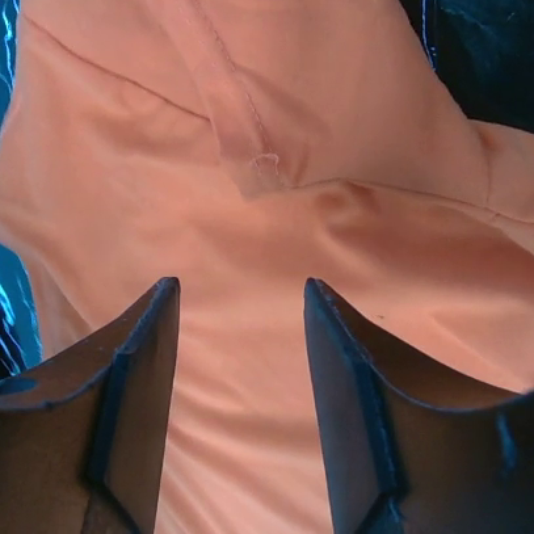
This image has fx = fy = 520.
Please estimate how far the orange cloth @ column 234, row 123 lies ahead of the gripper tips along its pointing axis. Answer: 5.1 cm
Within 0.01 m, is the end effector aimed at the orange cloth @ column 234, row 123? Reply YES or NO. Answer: NO
